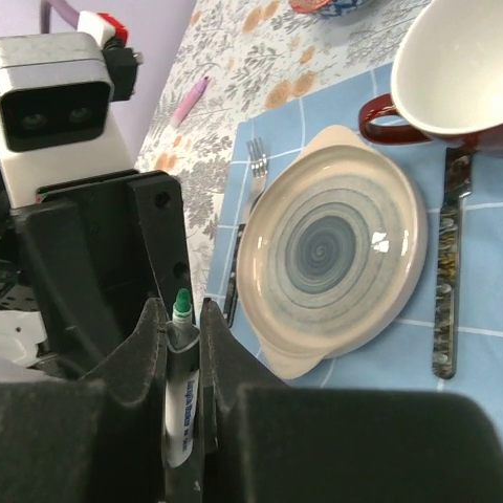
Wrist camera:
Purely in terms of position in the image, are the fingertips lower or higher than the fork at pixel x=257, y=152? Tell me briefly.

In the image, the fingertips appear lower than the fork at pixel x=257, y=152.

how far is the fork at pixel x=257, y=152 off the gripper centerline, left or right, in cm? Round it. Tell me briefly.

Approximately 8 cm right.

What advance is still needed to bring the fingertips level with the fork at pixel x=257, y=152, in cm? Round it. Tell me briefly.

32 cm in the pointing direction.

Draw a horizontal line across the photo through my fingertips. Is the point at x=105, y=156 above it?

Yes.

